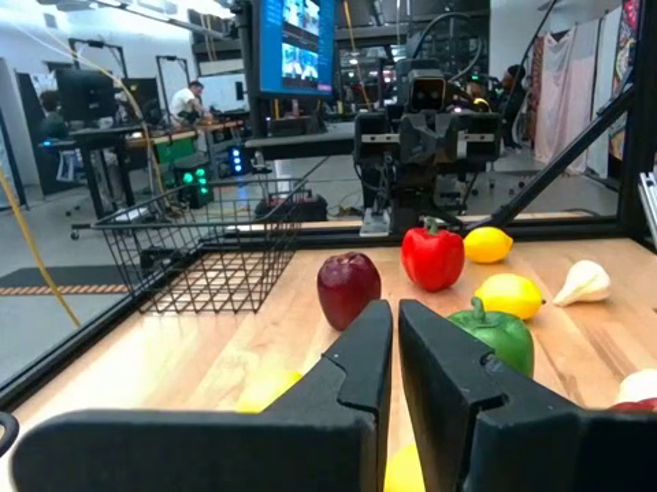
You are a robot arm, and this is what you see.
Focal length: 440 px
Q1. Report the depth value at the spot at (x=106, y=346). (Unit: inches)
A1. About 20.2 inches.

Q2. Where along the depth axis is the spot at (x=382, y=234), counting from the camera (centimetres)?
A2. The camera is 75.8 centimetres from the spot at (x=382, y=234).

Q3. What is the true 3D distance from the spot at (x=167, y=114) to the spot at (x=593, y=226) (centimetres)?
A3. Just about 497.4 centimetres.

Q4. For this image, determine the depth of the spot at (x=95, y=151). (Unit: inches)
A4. Roughly 184.9 inches from the viewpoint.

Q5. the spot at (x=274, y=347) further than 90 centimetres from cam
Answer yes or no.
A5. no

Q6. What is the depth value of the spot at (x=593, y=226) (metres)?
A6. The camera is 0.714 metres from the spot at (x=593, y=226).

